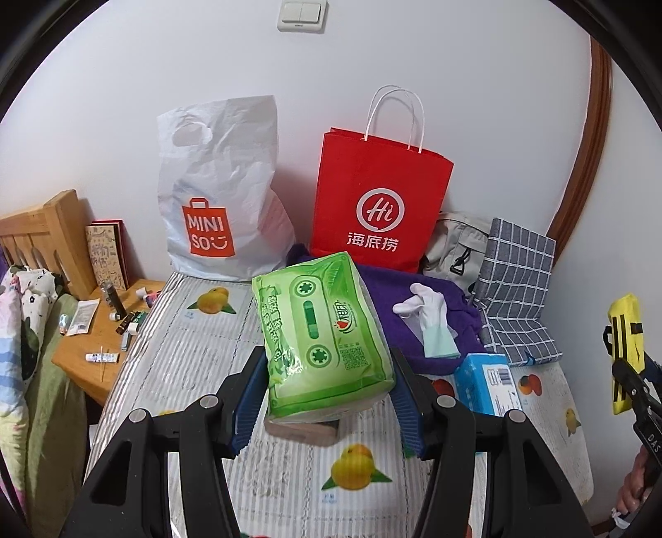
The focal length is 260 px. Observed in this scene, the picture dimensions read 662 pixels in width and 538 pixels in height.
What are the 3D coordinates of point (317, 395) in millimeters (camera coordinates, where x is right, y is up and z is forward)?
(-4, -42, 93)

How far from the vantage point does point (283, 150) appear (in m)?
0.462

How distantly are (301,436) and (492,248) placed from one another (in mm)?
462

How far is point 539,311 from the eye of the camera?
0.488 meters

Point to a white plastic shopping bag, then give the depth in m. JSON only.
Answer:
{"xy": [219, 186], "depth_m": 0.309}

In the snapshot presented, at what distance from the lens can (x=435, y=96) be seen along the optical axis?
37.5 cm

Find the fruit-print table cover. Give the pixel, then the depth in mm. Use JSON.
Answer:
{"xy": [199, 344], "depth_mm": 353}

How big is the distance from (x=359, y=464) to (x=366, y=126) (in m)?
0.557

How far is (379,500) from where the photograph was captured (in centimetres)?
22.3

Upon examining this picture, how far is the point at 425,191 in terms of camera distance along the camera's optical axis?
0.399m

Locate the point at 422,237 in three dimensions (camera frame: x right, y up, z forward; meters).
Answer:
(0.184, 0.096, 0.459)

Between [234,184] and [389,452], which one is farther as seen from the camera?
[234,184]

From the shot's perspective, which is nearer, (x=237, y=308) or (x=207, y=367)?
(x=207, y=367)

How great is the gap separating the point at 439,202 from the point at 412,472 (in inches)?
17.15

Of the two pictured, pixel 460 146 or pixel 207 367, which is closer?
pixel 207 367

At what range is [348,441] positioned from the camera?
283 mm

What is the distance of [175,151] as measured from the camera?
27.2 cm

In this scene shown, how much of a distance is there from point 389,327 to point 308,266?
1.111 feet

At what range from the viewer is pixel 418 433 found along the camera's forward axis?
68 mm
